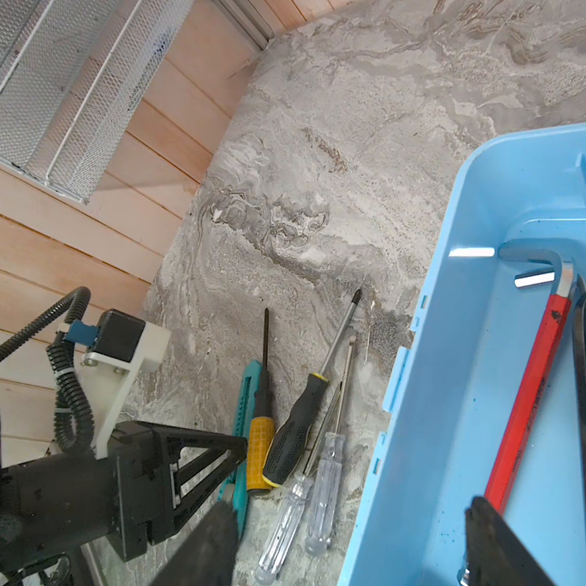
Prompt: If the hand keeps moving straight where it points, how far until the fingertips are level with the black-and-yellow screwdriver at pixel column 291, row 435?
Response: Around 15.7 centimeters forward.

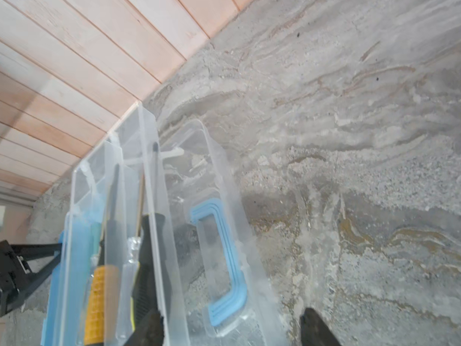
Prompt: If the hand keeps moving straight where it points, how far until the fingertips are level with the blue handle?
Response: Around 11.8 centimeters forward.

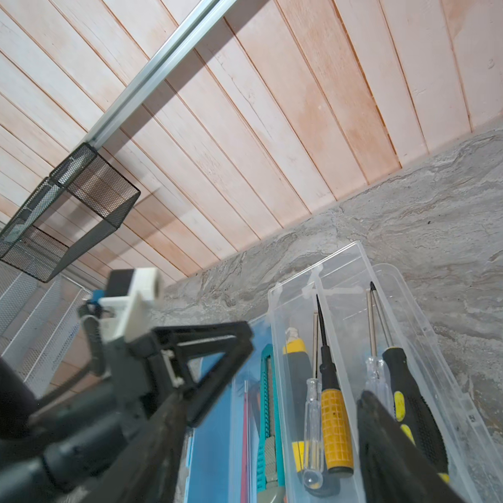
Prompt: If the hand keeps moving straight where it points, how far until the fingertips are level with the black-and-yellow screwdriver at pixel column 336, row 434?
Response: Around 7.1 centimeters forward.

